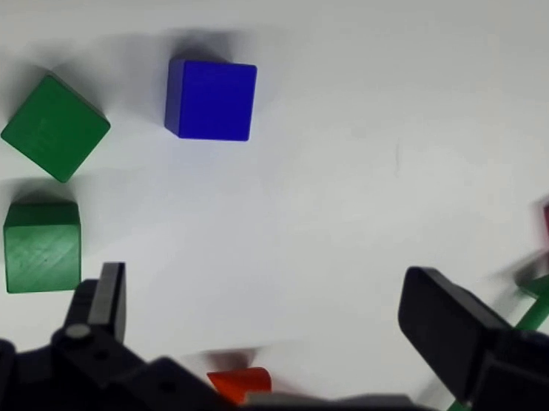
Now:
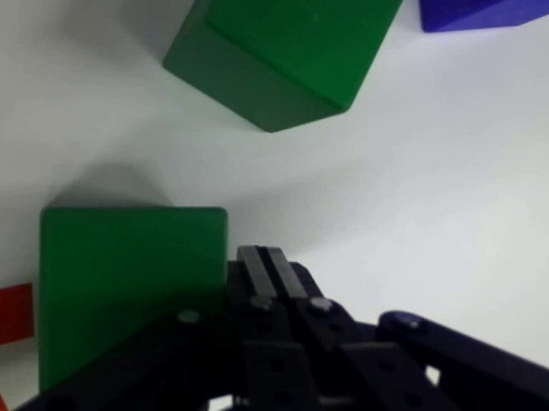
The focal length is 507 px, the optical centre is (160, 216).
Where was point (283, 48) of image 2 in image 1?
[36, 153]
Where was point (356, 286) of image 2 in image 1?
[99, 249]
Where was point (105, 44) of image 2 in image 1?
out of view
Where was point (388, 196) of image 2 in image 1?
[126, 208]
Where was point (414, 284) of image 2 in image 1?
[133, 254]
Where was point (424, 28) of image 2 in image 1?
[165, 125]
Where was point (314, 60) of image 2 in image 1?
[51, 159]
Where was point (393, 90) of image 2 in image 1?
[140, 155]
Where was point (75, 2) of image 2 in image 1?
out of view
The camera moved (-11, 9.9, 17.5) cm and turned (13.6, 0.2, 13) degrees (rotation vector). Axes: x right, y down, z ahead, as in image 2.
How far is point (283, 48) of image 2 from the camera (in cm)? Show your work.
Same point in image 1: (36, 153)
Lens distortion: small
Without the rotation = (36, 153) rotated by (-13.6, -0.2, -13) degrees = (36, 303)
Parallax in y = 303 - 48 = 255 px
Pixels from centre = 303 - 216 = 87 px
Depth = (focal length · move down - pixels from centre · move ahead) / parallax = (507 · 9.9 - 87 · 17.5) / 255 = (5019.3 - 1522.5) / 255 = 3496.8 / 255 = 13.7 cm
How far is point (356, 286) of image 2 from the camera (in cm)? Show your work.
Same point in image 1: (99, 249)
Lens distortion: small
Without the rotation = (99, 249) rotated by (-13.6, -0.2, -13) degrees = (118, 387)
Parallax in x = 118 - 356 = -238 px
Pixels from centre = 118 - 160 = -42 px
Depth = (focal length · move right - pixels from centre · move ahead) / parallax = (507 · (-11) - (-42) · 17.5) / (-238) = (-5577 - (-735)) / (-238) = -4842 / (-238) = 20.3 cm
